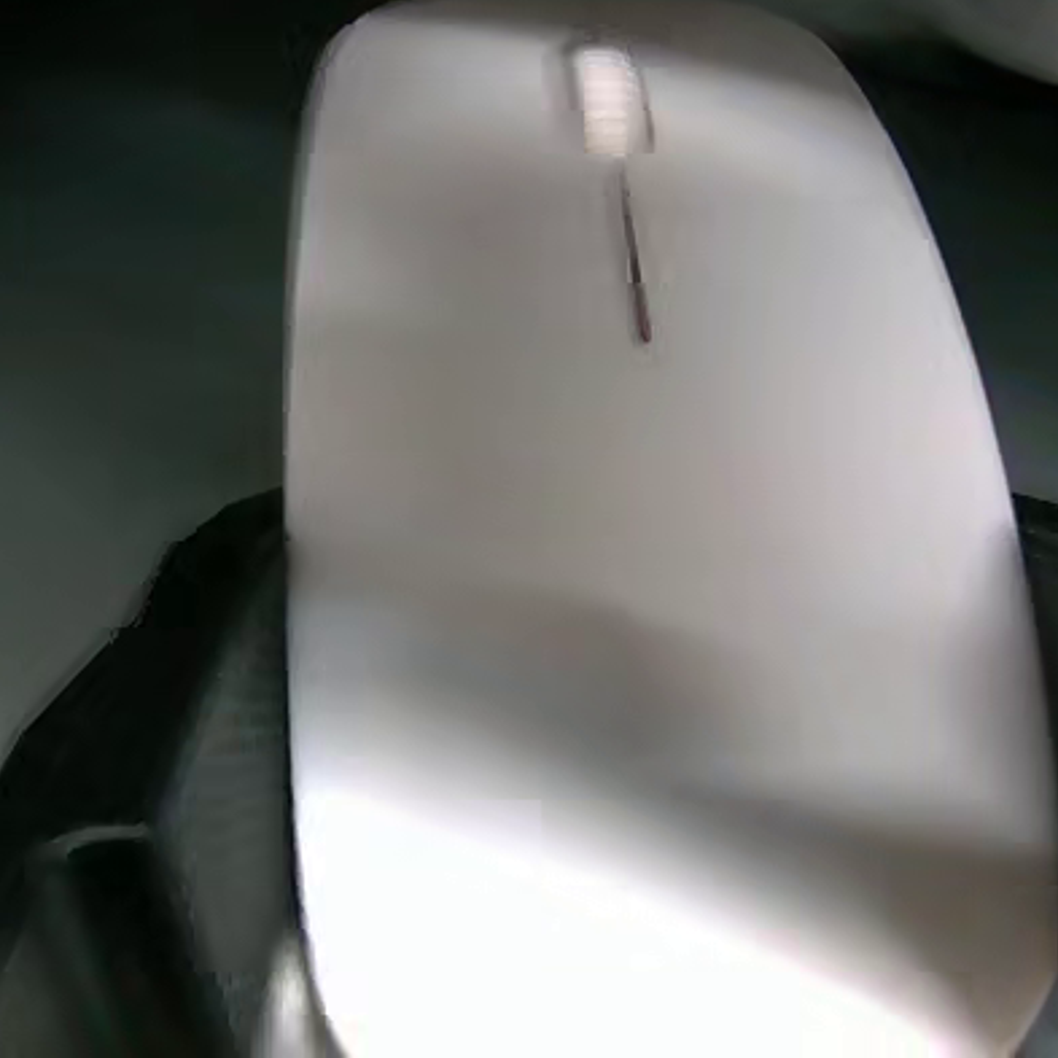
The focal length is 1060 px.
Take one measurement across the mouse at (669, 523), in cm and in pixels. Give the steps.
True size ≈ 5.7 cm
Edge pixels: (286, 526), (1013, 521)
Size in the image = √((1013 − 286)² + (526 − 521)²) = 727 px
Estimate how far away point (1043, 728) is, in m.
0.078
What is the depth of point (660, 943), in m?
0.070
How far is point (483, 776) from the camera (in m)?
0.071
